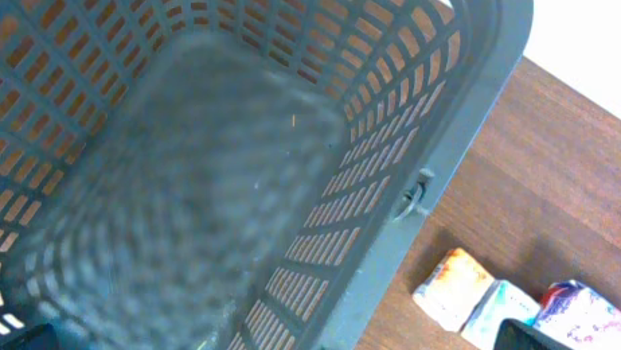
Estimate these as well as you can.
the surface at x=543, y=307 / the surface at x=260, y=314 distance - 12.5 inches
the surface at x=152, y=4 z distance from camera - 16.0 inches
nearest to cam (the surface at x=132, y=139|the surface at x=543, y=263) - the surface at x=132, y=139
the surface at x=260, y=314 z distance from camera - 15.1 inches
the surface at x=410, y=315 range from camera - 19.3 inches
